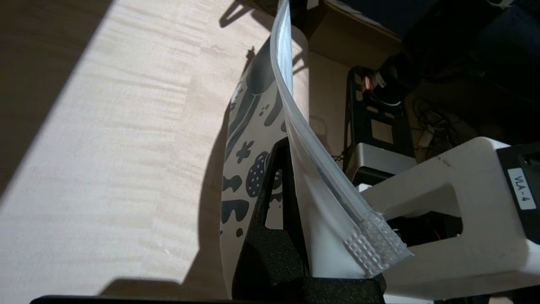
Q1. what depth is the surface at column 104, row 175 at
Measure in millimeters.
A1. 187mm

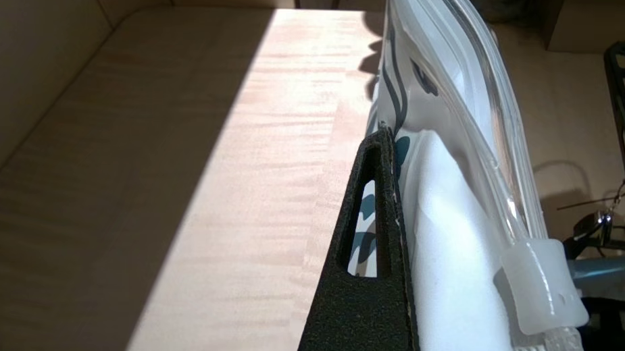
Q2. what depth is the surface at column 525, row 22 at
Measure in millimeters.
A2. 1431mm

